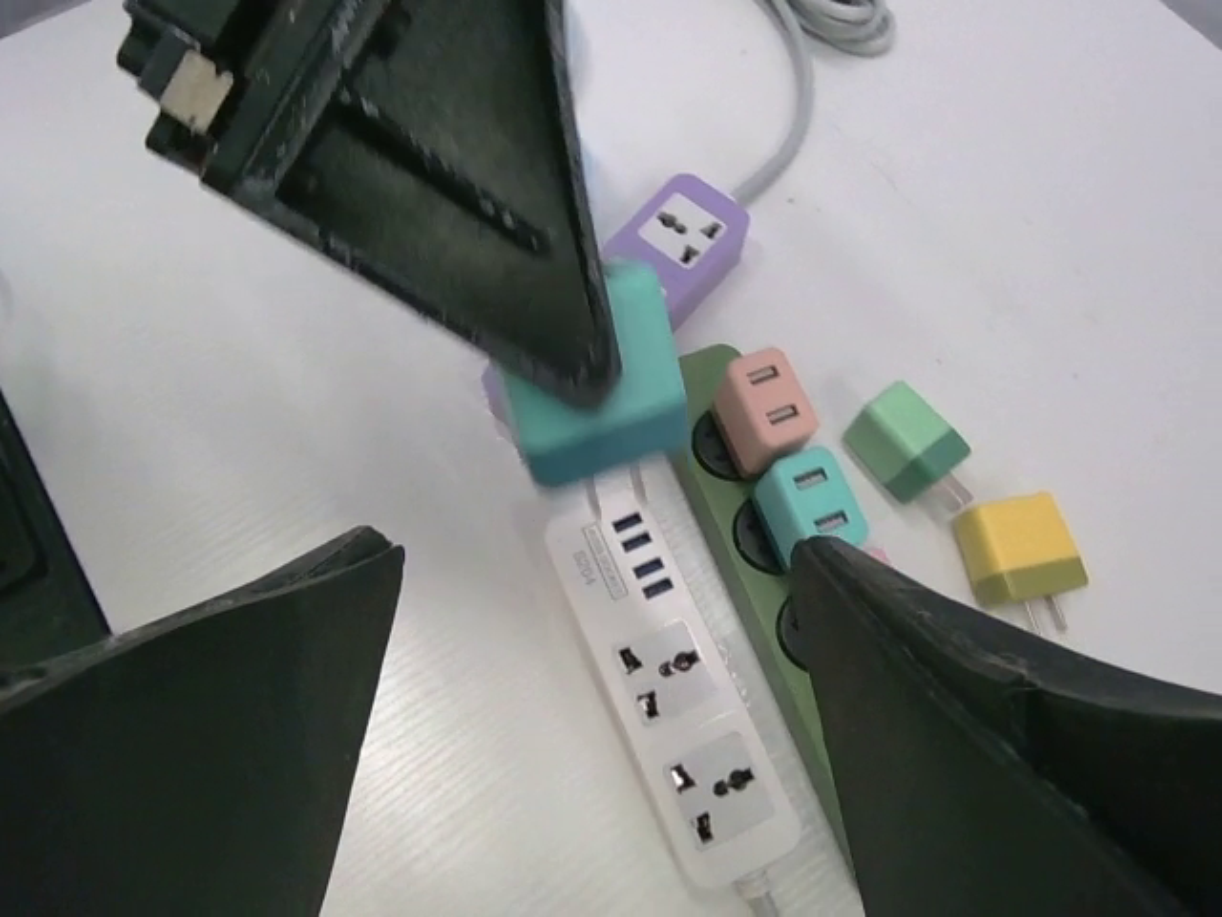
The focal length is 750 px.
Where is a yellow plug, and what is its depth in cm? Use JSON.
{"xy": [1016, 543], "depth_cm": 32.7}
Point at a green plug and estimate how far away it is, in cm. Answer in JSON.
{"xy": [905, 444], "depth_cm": 32.7}
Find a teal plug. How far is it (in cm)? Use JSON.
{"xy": [804, 495], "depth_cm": 28.1}
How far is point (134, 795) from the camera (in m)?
0.068
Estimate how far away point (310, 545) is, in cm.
35.3
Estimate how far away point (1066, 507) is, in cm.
35.9
